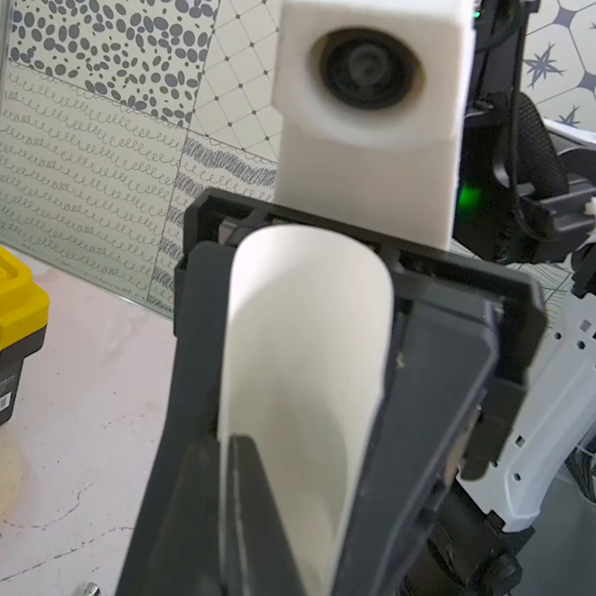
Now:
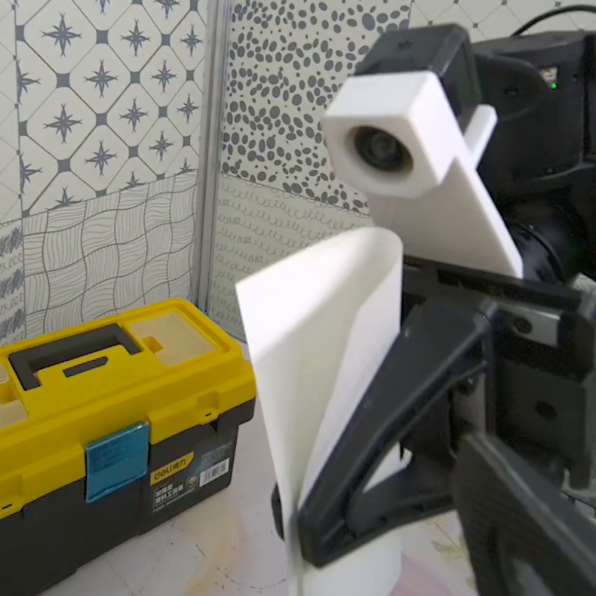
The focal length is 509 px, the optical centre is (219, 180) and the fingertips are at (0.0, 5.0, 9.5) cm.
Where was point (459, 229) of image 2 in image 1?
[402, 189]
